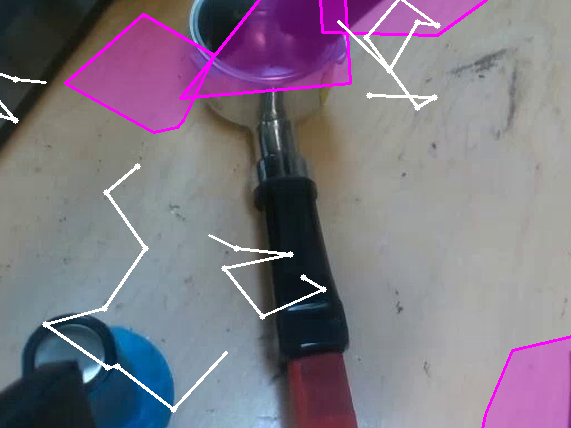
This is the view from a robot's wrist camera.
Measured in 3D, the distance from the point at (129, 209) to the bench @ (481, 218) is 15.1cm.
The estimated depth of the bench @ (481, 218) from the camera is 29.7cm.
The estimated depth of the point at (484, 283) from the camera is 28.4cm.
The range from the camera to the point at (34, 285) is 26.2cm.
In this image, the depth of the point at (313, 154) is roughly 30.1cm.
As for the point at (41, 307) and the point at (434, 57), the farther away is the point at (434, 57).
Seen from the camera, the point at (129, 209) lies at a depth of 28.0cm.
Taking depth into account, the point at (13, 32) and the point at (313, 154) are 12.6cm apart.
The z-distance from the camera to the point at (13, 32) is 25.4cm.
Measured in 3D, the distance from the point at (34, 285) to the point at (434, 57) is 20.8cm.
